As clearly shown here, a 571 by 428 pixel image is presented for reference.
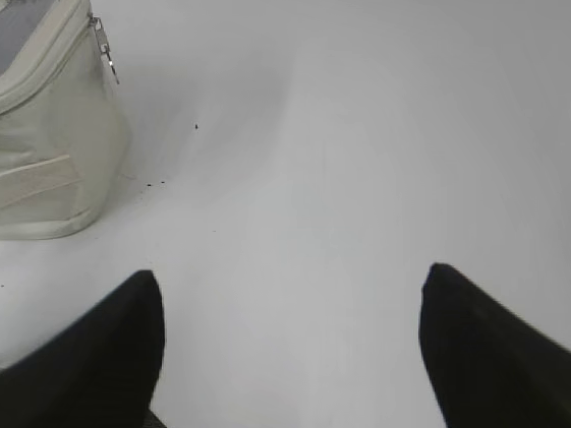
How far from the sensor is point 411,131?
46.3 centimetres

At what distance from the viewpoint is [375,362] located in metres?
0.341

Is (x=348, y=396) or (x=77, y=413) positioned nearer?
(x=77, y=413)

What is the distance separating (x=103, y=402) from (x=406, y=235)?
33.6 cm

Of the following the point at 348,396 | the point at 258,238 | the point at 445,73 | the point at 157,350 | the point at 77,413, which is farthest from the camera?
the point at 445,73

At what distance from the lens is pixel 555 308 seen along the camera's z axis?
0.358 metres

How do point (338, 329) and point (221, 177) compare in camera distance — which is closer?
point (338, 329)

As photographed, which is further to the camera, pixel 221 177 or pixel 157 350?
pixel 221 177

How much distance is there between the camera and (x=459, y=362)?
0.098 metres

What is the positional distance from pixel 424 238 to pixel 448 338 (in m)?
0.302

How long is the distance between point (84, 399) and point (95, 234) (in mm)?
355

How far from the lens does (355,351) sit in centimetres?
34.6

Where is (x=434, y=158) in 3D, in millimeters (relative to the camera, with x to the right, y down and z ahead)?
(133, -50, 443)

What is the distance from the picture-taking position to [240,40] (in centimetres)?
55.2

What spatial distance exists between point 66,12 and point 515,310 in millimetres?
360

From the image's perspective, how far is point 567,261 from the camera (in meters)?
0.379

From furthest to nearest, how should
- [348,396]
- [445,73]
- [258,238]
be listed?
1. [445,73]
2. [258,238]
3. [348,396]

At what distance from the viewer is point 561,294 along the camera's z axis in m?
0.364

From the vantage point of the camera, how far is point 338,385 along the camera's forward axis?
334 mm

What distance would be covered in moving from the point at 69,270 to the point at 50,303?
0.028 m

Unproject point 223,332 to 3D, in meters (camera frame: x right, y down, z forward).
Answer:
(-0.044, 0.085, 0.359)

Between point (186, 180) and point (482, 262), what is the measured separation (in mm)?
254

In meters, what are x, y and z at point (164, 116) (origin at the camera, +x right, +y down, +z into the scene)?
(-0.117, -0.095, 0.487)
